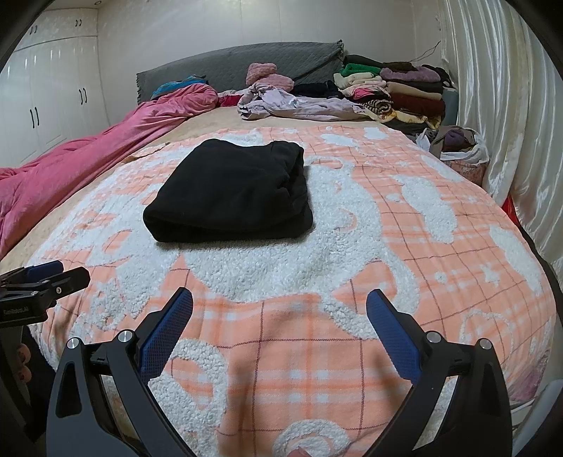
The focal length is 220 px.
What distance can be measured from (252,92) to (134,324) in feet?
4.029

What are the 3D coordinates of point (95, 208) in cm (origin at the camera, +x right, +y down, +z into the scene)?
(-39.8, -4.9, 33.9)

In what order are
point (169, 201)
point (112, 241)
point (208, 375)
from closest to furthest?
1. point (208, 375)
2. point (169, 201)
3. point (112, 241)

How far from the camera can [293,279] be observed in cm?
19.3

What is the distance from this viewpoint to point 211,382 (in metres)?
0.129

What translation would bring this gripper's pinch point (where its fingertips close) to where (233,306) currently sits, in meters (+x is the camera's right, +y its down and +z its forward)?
(-0.042, 0.029, 0.049)

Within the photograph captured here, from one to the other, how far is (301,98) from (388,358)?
120.6 centimetres

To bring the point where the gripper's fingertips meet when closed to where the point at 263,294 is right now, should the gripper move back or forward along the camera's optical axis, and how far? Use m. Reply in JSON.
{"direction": "forward", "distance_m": 0.055}

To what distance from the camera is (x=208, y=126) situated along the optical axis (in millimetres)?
852

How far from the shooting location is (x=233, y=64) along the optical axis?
5.173ft

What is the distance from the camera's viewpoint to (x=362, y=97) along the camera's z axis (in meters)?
1.313

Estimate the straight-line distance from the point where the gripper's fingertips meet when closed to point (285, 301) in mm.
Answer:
51

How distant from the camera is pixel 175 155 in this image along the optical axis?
54.4 cm

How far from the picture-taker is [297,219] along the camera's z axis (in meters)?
0.224

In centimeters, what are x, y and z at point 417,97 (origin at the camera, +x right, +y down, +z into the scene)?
(107.3, -104.7, 118.6)

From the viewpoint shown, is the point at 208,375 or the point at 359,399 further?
the point at 208,375

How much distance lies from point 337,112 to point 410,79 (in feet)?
3.802

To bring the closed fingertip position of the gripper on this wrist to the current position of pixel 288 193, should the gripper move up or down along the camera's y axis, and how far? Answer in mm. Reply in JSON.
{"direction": "up", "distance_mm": 74}

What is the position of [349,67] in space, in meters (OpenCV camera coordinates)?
(0.564, -1.340, 1.317)

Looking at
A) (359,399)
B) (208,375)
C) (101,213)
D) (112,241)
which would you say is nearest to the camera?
(359,399)

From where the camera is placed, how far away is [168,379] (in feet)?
0.414

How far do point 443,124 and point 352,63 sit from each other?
0.900 meters

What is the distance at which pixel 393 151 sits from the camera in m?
0.463

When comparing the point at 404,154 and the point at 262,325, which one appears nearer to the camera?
the point at 262,325

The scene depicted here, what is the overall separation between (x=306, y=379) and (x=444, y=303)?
5.62 inches

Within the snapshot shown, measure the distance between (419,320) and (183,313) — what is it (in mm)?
179

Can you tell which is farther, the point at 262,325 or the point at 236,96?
the point at 236,96
